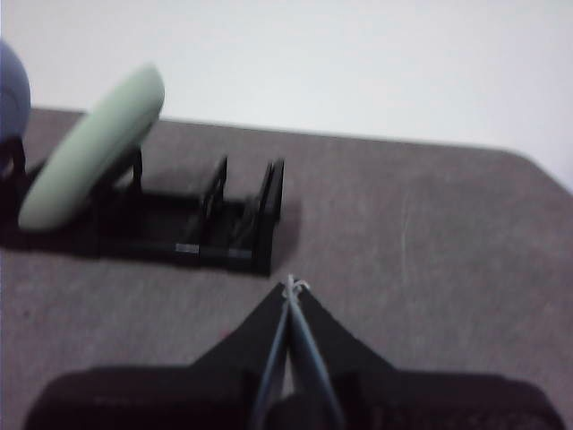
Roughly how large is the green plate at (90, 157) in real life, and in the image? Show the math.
Real size ≈ 18.2 cm
Opposite edges: (22, 228), (160, 76)
Apparent size = √((160 - 22)² + (228 - 76)²) = 205 px
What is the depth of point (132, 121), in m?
0.344
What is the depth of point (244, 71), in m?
0.738
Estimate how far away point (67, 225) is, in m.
0.381
